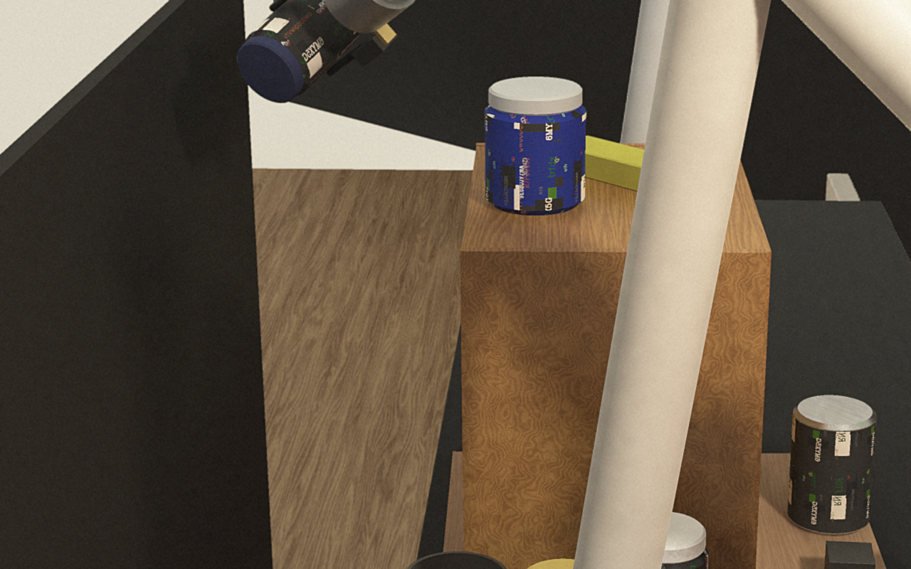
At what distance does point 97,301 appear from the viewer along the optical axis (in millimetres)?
1826

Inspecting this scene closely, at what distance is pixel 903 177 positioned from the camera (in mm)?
5122

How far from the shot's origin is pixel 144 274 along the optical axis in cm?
202.0

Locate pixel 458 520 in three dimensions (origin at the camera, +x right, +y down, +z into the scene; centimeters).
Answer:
(0.3, 21.8, 169.9)

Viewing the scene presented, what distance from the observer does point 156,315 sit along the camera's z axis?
6.833 ft

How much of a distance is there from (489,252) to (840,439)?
0.397 metres

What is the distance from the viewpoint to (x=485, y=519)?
4.993ft

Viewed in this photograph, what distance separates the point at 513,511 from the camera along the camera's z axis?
59.75 inches

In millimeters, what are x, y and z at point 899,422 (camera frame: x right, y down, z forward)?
(458, 142, 1897)

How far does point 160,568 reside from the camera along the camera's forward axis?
211.6cm

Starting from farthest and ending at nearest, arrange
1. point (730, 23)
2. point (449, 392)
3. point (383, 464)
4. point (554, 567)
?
1. point (383, 464)
2. point (449, 392)
3. point (554, 567)
4. point (730, 23)

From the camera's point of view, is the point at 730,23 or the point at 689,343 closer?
the point at 730,23

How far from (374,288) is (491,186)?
352.6 centimetres

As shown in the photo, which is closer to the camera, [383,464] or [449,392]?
[449,392]

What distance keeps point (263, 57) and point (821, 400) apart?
0.670 metres

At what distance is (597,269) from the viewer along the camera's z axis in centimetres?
144.2

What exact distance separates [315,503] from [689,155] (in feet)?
9.298
